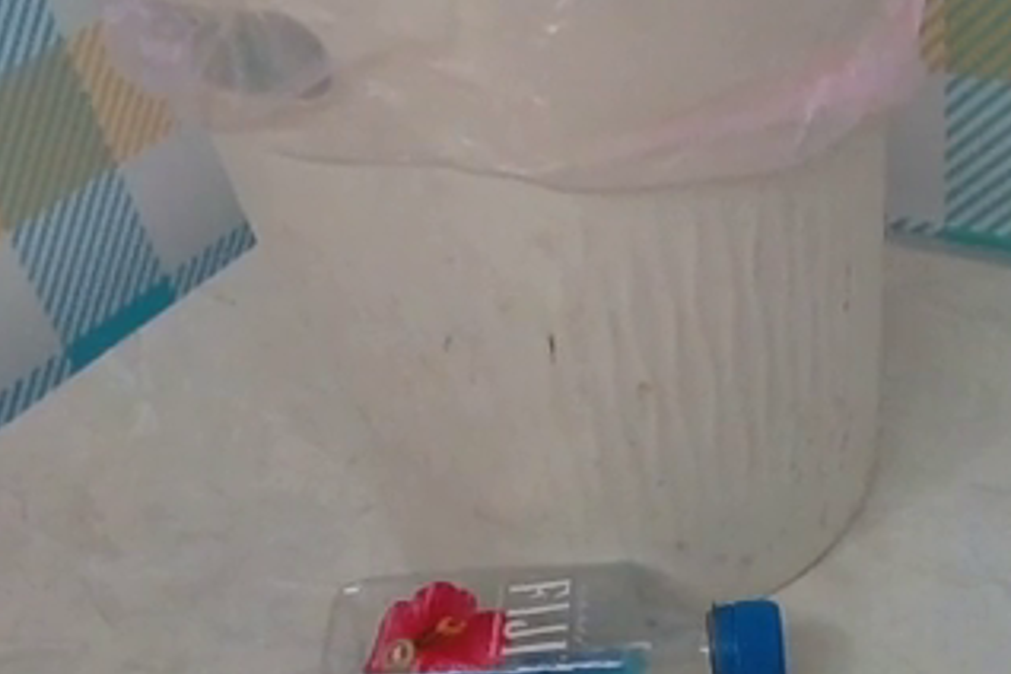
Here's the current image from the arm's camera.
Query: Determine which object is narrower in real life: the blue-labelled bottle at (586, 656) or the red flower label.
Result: red flower label
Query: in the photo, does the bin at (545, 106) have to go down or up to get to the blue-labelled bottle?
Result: down
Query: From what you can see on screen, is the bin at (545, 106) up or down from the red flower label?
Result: up
